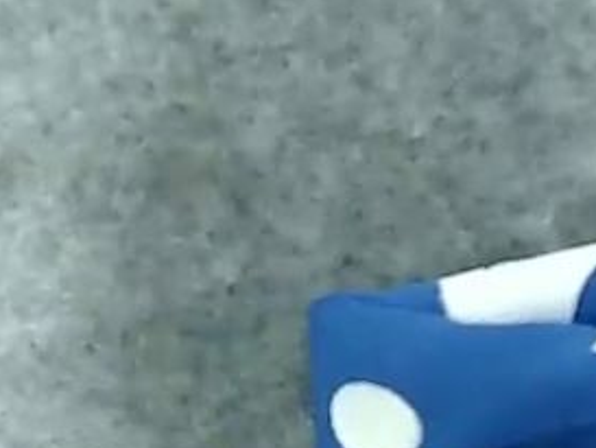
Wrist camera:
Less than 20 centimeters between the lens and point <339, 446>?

Yes.

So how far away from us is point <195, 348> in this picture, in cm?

12.4 centimeters.

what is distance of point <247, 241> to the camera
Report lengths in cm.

12.3 centimeters.

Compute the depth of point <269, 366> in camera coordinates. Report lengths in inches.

4.9 inches.

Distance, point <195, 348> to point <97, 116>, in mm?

31 millimeters.

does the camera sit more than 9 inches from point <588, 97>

No.

